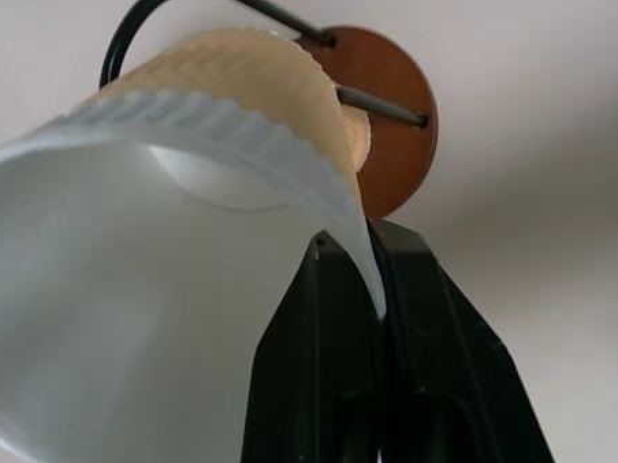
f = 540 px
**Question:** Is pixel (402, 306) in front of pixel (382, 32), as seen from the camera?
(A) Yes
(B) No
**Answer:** A

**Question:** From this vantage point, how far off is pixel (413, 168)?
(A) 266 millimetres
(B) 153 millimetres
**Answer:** A

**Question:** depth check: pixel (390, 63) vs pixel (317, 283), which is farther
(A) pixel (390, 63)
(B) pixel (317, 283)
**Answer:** A

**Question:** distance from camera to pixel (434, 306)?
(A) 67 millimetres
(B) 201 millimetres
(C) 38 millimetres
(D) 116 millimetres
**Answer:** A

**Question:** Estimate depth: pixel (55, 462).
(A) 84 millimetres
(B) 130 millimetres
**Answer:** A

